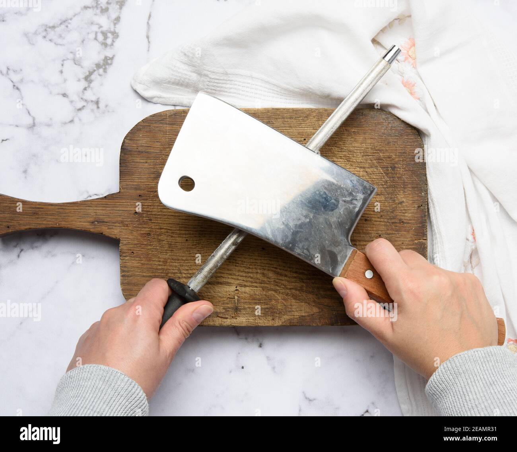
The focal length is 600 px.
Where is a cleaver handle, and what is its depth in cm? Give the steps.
Location: (379, 288)
Opposite edges: (344, 268), (505, 336)
Apparent size = √((505 − 344)² + (336 − 268)²) = 175 px
Real size ≈ 14.8 cm
Depth = focal length × real size ÷ apparent size = 600 × 14.8 ÷ 175 = 50.7 cm
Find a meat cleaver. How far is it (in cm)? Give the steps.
Location: (272, 190)
Opposite edges: (171, 154), (502, 319)
Apparent size = √((502 − 171)² + (319 − 154)²) = 370 px
Real size ≈ 30.7 cm
Depth = focal length × real size ÷ apparent size = 600 × 30.7 ÷ 370 = 49.8 cm
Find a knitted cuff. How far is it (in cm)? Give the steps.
Location: (98, 393)
Opposite edges: (56, 391), (146, 397)
Apparent size = √((146 − 56)² + (397 − 391)²) = 90 px
Real size ≈ 7.0 cm
Depth = focal length × real size ÷ apparent size = 600 × 7.0 ÷ 90 = 46.7 cm
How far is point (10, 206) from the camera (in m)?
0.552
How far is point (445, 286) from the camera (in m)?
0.498
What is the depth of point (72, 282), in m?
0.586
